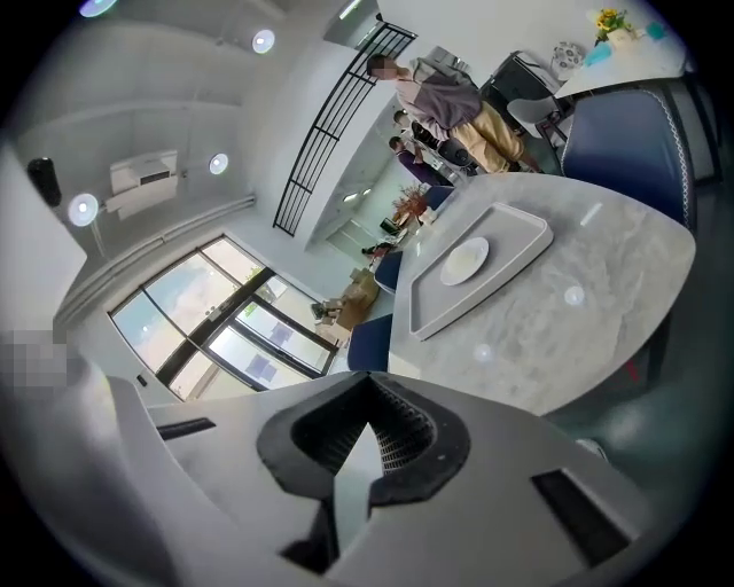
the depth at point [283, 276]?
~13.6 feet
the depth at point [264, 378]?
~9.0 feet
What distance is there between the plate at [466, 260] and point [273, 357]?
~12.1 feet
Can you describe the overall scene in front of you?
You are looking through a wide, tilted view of a bright indoor room, with a marble-patterned table holding a tray and dark blue chairs around it. A few people are further back, and there are large windows and cardboard boxes off to one side. Your gripper is in the foreground at the bottom of the view.
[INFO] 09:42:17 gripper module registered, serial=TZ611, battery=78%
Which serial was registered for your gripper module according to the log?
TZ611
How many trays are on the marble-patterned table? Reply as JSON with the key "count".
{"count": 1}
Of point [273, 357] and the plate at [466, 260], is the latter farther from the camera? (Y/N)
N
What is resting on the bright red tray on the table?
The tray is actually light grey, and a round white plate is resting on it.
